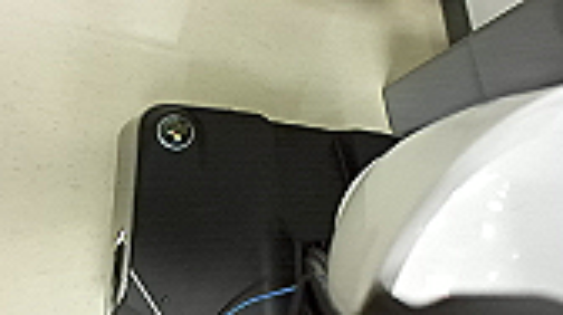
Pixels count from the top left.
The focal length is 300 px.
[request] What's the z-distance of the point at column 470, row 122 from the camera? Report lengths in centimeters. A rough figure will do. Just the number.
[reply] 15
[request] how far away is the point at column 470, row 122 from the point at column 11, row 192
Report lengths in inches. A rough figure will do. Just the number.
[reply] 30
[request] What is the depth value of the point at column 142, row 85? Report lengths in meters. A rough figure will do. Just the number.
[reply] 0.75
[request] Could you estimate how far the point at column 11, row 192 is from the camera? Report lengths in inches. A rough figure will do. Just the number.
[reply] 23
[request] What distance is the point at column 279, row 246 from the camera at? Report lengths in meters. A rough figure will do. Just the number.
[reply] 0.45
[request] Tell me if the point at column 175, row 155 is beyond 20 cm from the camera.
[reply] yes
